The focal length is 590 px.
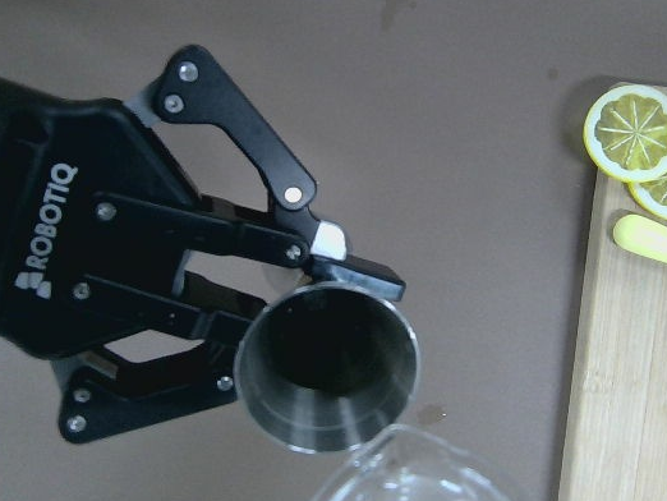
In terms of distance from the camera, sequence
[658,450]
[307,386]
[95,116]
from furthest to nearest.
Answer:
[658,450] → [307,386] → [95,116]

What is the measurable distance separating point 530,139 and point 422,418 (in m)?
0.19

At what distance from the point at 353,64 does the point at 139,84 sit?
0.445 ft

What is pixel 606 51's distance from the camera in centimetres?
36.7

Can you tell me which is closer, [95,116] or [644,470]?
[95,116]

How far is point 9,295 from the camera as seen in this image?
0.586ft

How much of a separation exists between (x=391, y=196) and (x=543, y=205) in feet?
0.32

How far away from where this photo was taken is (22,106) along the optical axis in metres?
0.16

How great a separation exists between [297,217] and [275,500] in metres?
0.27

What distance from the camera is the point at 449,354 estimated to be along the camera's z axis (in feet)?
1.25

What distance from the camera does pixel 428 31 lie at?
37.0 cm

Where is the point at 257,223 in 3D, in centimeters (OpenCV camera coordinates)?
(-2.4, -0.9, 18.6)

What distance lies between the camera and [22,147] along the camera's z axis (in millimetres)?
163

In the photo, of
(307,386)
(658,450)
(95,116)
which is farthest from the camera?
(658,450)

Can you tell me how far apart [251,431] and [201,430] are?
32 millimetres

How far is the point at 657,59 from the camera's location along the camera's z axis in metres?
0.37

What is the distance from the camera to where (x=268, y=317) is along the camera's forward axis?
7.35 inches

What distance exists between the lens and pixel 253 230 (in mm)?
185

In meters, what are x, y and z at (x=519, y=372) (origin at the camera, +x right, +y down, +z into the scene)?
(0.120, 0.079, 0.380)

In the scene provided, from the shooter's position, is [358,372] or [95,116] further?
[358,372]

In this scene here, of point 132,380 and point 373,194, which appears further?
point 373,194

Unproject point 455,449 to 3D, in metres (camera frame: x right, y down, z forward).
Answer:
(0.079, 0.129, 0.384)

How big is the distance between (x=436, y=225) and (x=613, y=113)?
4.96 inches
